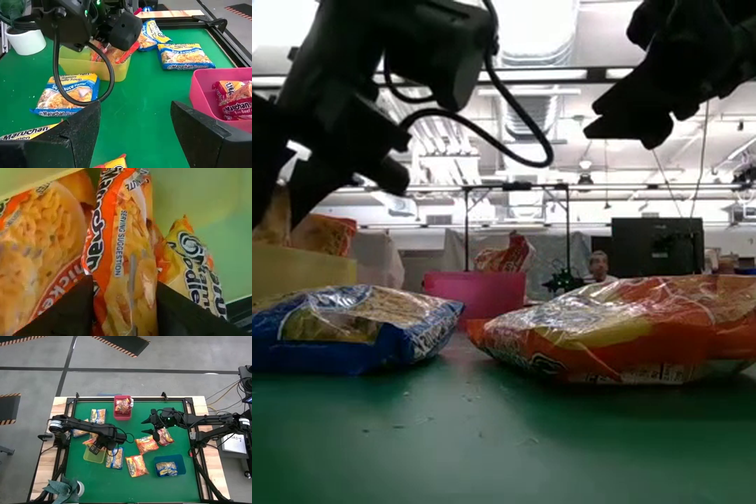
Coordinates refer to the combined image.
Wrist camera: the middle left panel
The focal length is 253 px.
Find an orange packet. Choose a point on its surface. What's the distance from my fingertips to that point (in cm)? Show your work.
Where the fingertips would meet: at (119, 286), depth: about 11.0 cm
Orange packet: at (120, 278), depth: about 8.6 cm
Forward = object depth - fingertip depth = 8.6 - 11.0 = -2.4 cm
Right of the fingertips: about -0.1 cm
Down from the fingertips: about -0.6 cm
Straight-line distance = sqrt(forward^2 + right^2 + down^2) = sqrt((-2.4)^2 + (-0.1)^2 + (-0.6)^2) = 2.5 cm
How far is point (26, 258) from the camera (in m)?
0.11
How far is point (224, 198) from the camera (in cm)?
19.1
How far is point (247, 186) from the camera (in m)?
0.18
